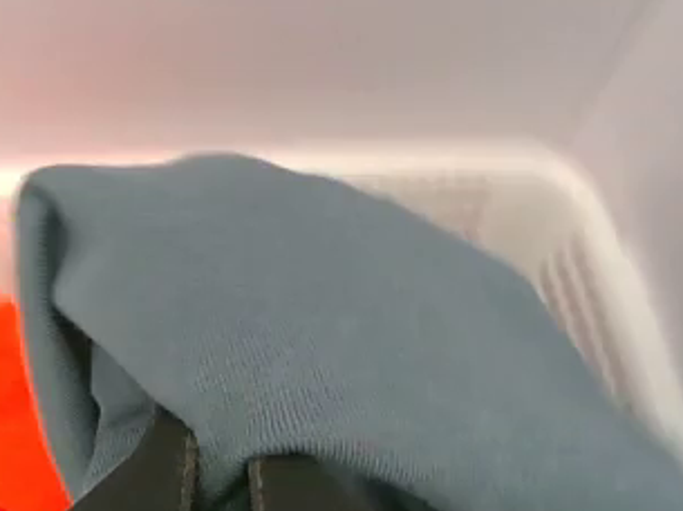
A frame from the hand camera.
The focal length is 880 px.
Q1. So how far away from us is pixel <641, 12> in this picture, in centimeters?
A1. 41.6 cm

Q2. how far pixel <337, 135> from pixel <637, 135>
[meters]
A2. 0.142 m

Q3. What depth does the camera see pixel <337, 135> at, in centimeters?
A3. 45.0 cm

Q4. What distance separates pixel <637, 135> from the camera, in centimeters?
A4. 43.6 cm

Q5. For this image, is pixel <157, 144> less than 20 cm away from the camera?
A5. No

